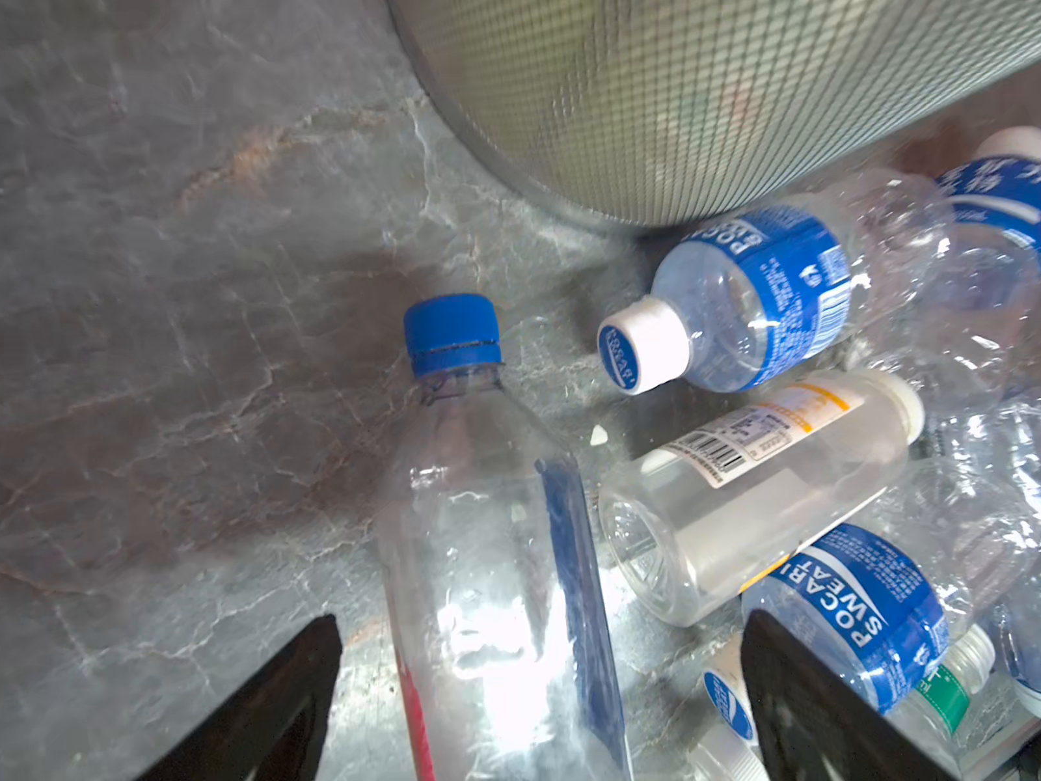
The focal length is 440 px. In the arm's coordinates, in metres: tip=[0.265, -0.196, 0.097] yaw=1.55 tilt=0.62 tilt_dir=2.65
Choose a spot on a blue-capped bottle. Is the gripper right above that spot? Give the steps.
Blue-capped bottle: at (534, 676)
Going straight down, the gripper lands at: (503, 592)
Offset right in the image ≈ 0.008 m
Offset up in the image ≈ -0.022 m
Image right, in the arm's axes = (cos(yaw), sin(yaw)) = (cos(1.55), sin(1.55)) = (0.021, 1.000)
Image up, in the arm's axes = (-sin(yaw), cos(yaw)) = (-1.000, 0.021)
Move = offset right * image right + offset up * image up = 0.008 * (0.021, 1.000) + (-0.022) * (-1.000, 0.021) = (0.022, 0.008) m
New position = tip + move = (0.265, -0.196) + (0.022, 0.008) = (0.287, -0.188) m
Distance to move = sqrt(0.022^2 + 0.008^2) = 0.023 m
Lined up (within 0.02 m)? 0.023 >= 0.02, so no
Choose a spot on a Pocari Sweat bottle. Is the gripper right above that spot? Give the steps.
Pocari Sweat bottle: at (812, 264)
Going straight down, the gripper lands at: (503, 592)
Offset right in the image ≈ 0.113 m
Offset up in the image ≈ 0.097 m
Image right, in the arm's axes = (cos(yaw), sin(yaw)) = (cos(1.55), sin(1.55)) = (0.021, 1.000)
Image up, in the arm's axes = (-sin(yaw), cos(yaw)) = (-1.000, 0.021)
Move = offset right * image right + offset up * image up = 0.113 * (0.021, 1.000) + 0.097 * (-1.000, 0.021) = (-0.095, 0.115) m
New position = tip + move = (0.265, -0.196) + (-0.095, 0.115) = (0.170, -0.081) m
Distance to move = sqrt((-0.095)^2 + 0.115^2) = 0.149 m
Lined up (within 0.02 m)? 0.149 >= 0.02, so no
